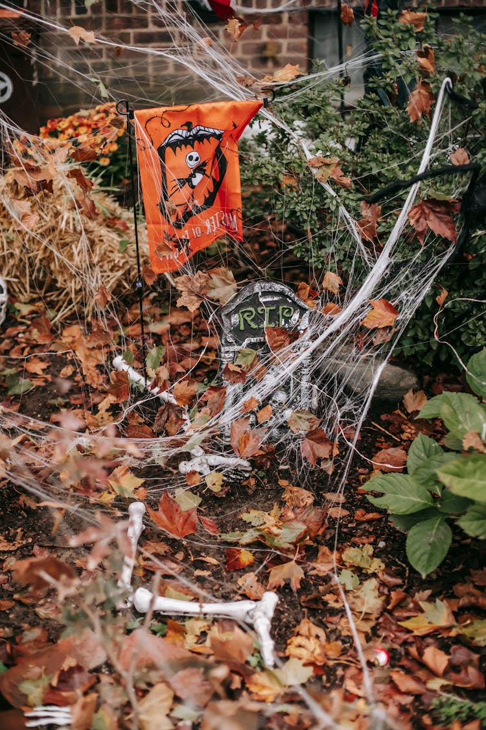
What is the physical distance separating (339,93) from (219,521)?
2389 millimetres

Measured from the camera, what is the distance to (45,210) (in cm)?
397

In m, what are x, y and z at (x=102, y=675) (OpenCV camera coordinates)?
(-0.43, 0.96, 1.89)

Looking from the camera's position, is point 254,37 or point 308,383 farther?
point 254,37

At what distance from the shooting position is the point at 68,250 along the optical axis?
3967 mm

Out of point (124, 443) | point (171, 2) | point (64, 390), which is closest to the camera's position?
point (124, 443)

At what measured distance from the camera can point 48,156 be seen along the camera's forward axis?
3.25 meters

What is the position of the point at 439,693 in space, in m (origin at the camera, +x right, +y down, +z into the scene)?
(0.59, 0.99, 1.83)

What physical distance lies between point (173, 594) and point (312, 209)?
196 centimetres

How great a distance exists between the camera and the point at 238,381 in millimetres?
2781

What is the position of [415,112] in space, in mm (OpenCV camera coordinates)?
(792, -1157, 2795)

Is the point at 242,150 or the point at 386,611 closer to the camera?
the point at 386,611

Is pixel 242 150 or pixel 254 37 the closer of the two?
pixel 242 150

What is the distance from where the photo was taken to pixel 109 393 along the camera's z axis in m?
3.15

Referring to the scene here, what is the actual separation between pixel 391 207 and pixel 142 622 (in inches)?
86.5

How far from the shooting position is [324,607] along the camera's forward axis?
2.16m

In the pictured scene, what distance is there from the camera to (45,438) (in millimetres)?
2766

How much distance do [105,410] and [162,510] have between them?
89 cm

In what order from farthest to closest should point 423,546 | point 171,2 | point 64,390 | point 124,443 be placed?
point 171,2 → point 64,390 → point 124,443 → point 423,546

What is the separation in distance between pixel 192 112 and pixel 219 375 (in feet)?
4.04

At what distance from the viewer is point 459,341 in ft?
9.63

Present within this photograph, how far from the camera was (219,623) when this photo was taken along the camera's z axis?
204 centimetres

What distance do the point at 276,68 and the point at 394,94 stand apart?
6.97ft
